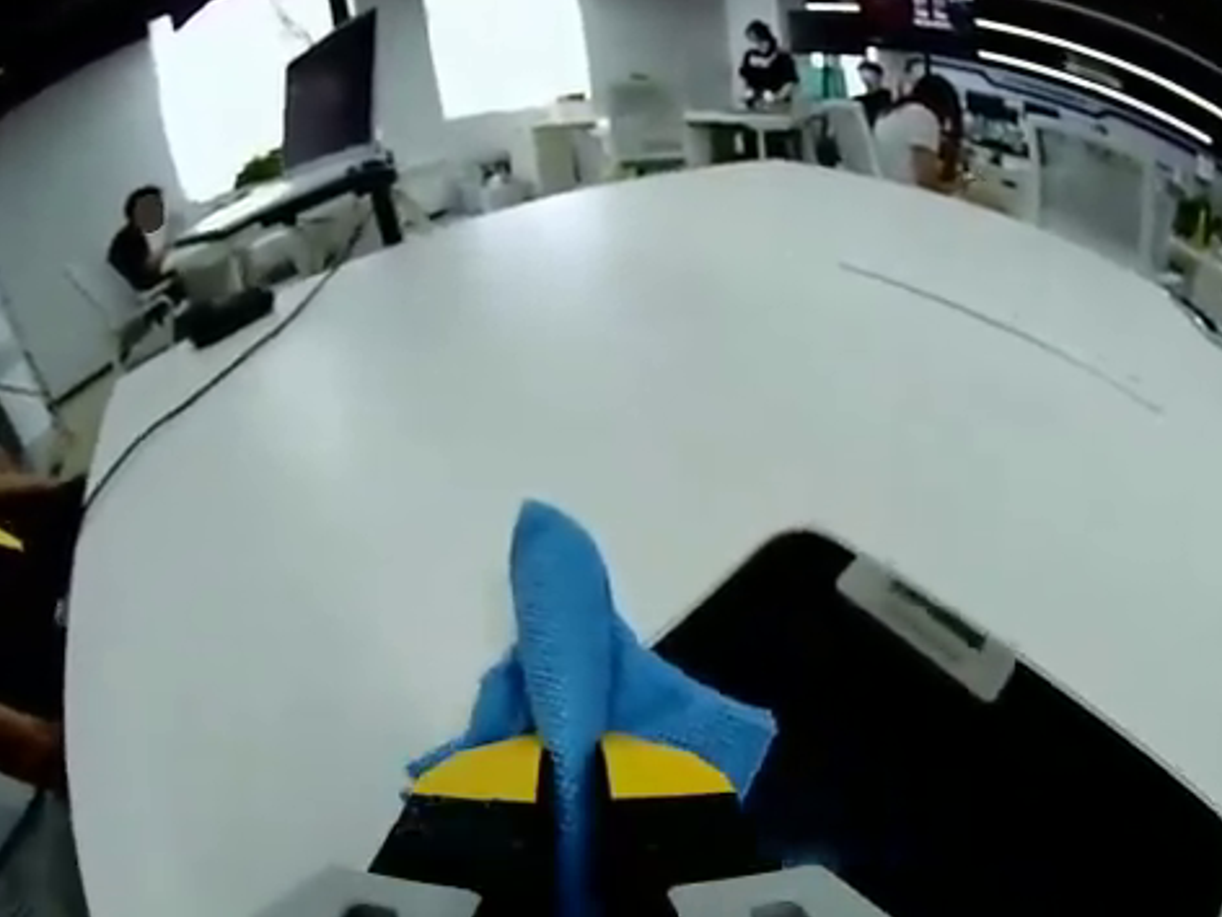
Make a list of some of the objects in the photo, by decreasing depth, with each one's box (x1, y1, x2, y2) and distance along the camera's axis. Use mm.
white office chair: [606, 78, 689, 174], 2965 mm
white office chair: [62, 264, 171, 376], 1813 mm
white office chair: [790, 98, 880, 176], 1480 mm
black computer monitor: [282, 10, 375, 168], 627 mm

